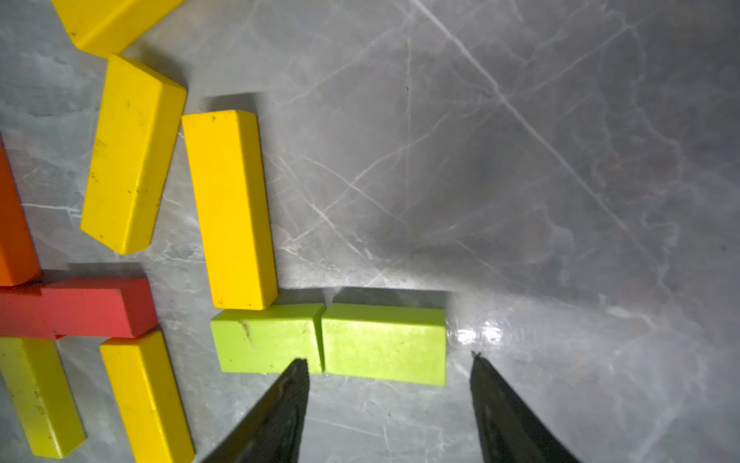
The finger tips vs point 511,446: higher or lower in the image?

higher

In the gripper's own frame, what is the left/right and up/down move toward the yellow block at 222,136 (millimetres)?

left: 74 mm, then up: 69 mm

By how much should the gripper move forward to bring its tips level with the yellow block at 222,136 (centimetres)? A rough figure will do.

roughly 6 cm

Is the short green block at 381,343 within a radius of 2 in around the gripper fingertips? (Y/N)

Y

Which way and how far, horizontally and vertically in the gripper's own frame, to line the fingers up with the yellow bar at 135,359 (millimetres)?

left: 146 mm, then down: 47 mm

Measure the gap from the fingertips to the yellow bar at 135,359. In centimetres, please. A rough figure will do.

roughly 16 cm

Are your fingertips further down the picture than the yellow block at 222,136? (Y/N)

Y

